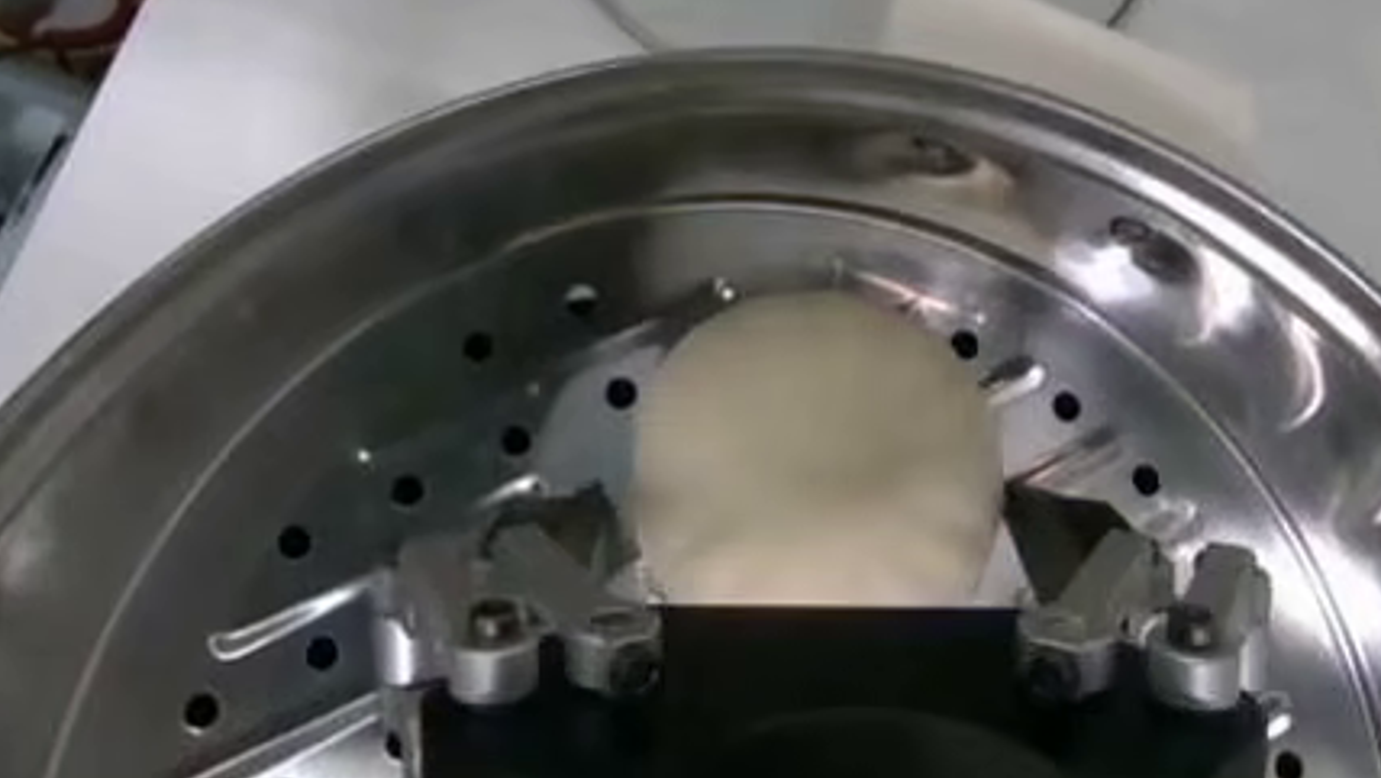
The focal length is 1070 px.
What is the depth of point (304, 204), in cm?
16.8
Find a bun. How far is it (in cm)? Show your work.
Position in the image: (808, 450)
Edges: (634, 448), (998, 448)
Span in the image = 998 - 634 = 364 px
Actual span ≈ 7.3 cm
Distance = focal length × actual span / span in the image = 1070 × 7.3 / 364 = 21.5 cm
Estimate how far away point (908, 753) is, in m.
0.132
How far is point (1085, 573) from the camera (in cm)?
17.4
